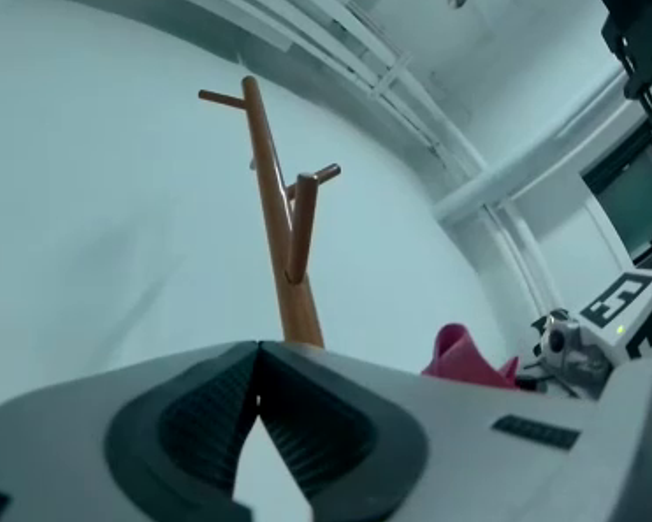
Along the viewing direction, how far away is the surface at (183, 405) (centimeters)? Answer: 6.5 cm
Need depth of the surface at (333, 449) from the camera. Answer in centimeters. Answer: 7.7 cm
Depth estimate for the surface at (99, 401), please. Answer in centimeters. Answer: 5.2 cm
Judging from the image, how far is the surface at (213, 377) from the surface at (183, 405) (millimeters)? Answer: 15 mm
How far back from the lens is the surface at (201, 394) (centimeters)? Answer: 7.3 cm
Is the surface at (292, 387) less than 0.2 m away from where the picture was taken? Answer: yes
